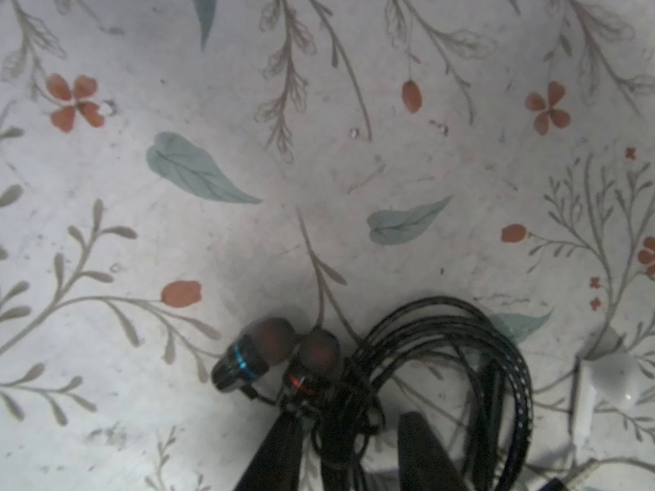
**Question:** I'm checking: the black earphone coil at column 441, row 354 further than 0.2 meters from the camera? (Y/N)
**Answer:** N

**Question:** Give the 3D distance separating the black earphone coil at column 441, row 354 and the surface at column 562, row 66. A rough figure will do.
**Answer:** 0.09 meters

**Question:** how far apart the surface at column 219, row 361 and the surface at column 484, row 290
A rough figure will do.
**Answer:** 0.08 meters

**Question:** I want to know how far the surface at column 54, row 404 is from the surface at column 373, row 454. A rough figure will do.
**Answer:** 0.09 meters

